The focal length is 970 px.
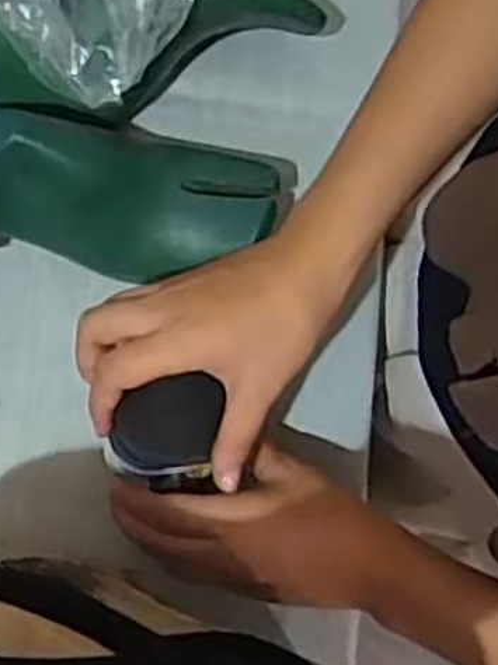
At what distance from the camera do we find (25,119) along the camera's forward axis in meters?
0.470

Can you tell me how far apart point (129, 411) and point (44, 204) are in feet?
0.410

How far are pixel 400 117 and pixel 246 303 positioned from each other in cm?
10.6

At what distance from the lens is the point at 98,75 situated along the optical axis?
504mm

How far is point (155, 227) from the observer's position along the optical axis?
51.9 cm

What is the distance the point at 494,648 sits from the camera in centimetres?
43.2

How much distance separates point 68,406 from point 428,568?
20.9cm

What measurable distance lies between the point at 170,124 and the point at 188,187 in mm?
65

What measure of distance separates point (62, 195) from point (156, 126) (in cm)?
9.1

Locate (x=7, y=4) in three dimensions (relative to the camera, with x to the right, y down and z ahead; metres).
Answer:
(-0.122, -0.166, 0.478)

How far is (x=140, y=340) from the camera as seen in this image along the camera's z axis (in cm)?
43.5

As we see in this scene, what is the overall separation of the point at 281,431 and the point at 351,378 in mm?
49

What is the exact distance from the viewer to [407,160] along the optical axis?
429 millimetres

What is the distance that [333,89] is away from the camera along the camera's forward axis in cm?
57.2

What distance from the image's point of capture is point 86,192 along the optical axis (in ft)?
1.639

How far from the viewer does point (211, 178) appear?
20.45 inches

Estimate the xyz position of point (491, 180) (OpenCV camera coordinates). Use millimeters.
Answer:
(91, -58, 374)

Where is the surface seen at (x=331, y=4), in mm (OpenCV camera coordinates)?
(49, -195, 578)
